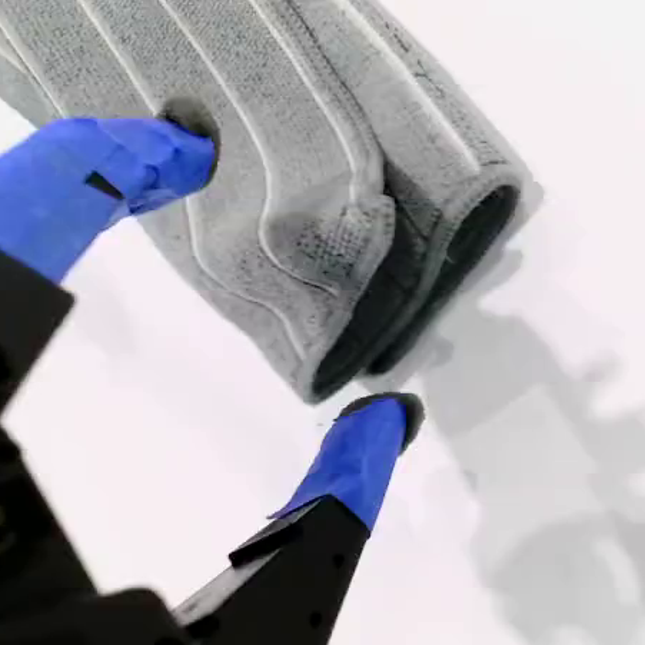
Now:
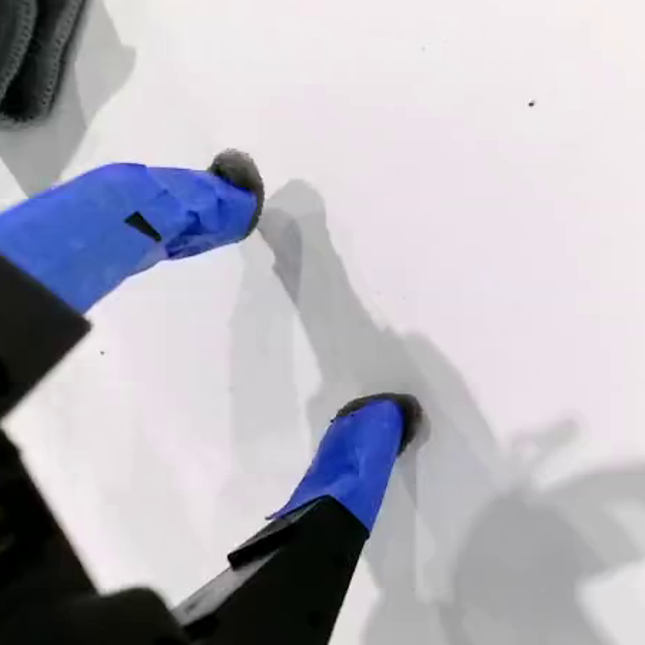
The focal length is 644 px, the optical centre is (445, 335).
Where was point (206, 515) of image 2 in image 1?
[435, 539]
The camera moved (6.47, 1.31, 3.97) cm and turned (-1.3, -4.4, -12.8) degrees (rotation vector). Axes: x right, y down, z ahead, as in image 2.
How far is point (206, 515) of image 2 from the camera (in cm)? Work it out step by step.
Match in image 1: (435, 539)
Lens distortion: small
With the camera's turn undone = (435, 539) rotated by (1.3, 4.4, 12.8) degrees = (441, 521)
Shift in x = 441 - 206 = 235 px
Pixels from centre = 441 - 445 = -4 px
Depth = (focal length × move right - pixels from centre × move ahead) / shift = (644 × 6.47 - (-4) × 3.97) / 235 = (4166.68 - (-15.88)) / 235 = 4182.56 / 235 = 17.8 cm
